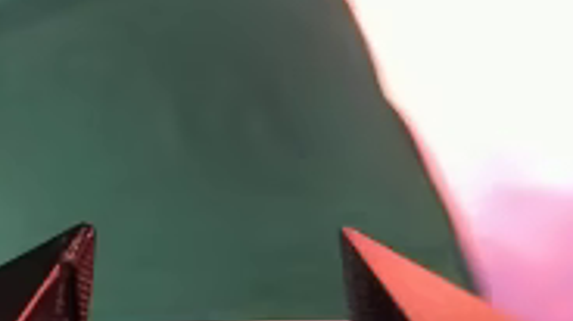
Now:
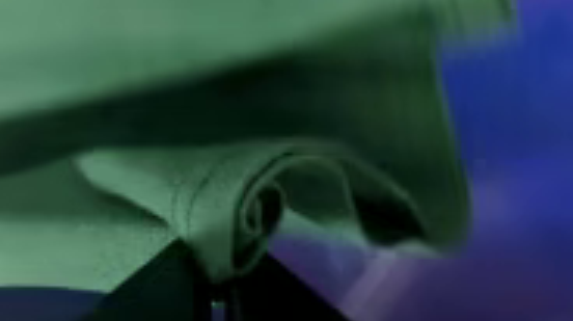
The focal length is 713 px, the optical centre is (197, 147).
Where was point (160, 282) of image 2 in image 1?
on the gripper
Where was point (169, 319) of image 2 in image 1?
on the gripper
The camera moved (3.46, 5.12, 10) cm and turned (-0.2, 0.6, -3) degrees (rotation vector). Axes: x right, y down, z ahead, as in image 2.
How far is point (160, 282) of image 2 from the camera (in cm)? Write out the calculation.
Same point in image 1: it moves with the camera, so can't triangulate
Estimated depth ≈ 12.9 cm
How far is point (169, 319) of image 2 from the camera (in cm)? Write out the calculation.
Same point in image 1: it moves with the camera, so can't triangulate
Estimated depth ≈ 11.4 cm
